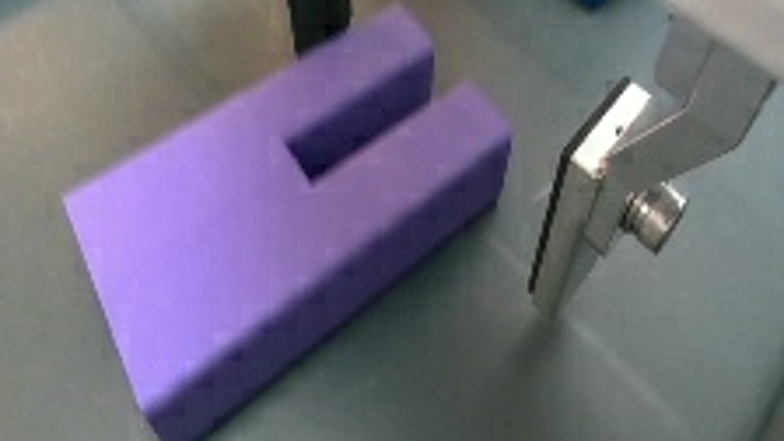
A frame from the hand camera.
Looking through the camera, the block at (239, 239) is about 13 cm away.
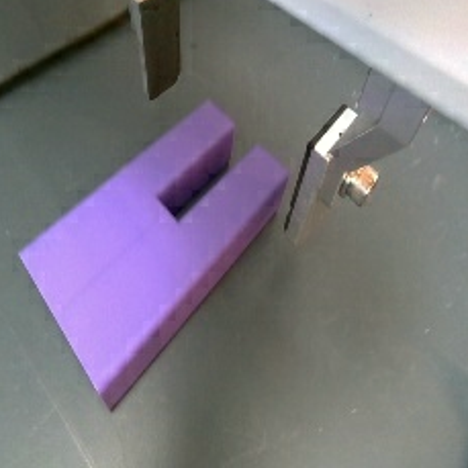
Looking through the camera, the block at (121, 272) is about 12 cm away.
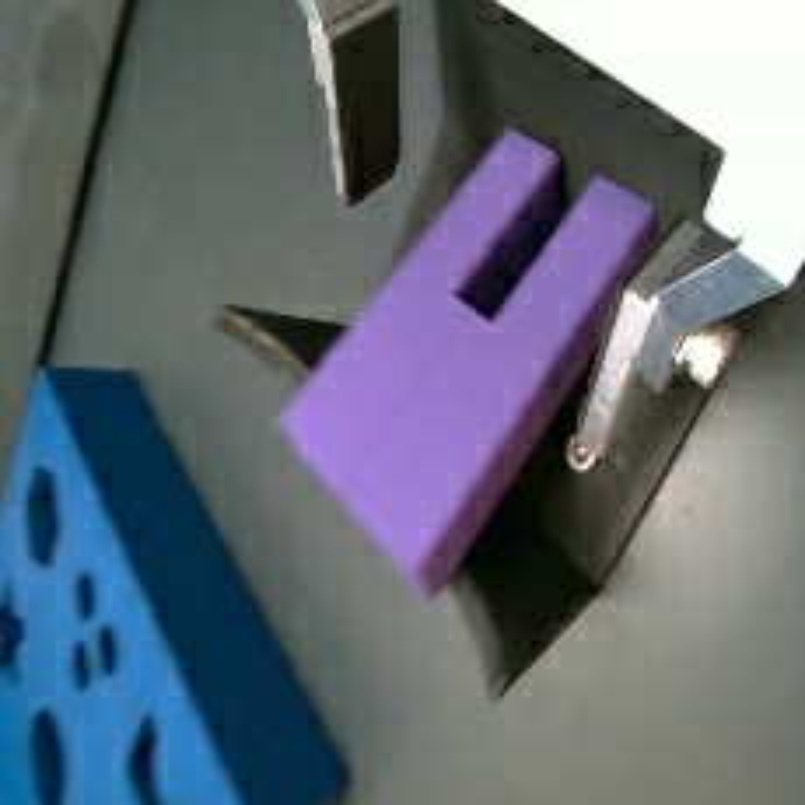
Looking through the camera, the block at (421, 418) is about 14 cm away.
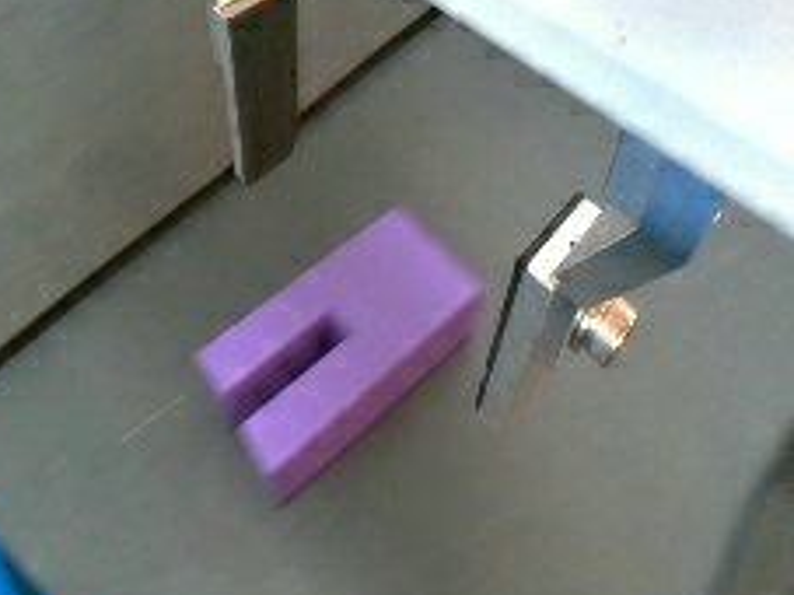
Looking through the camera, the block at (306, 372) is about 20 cm away.
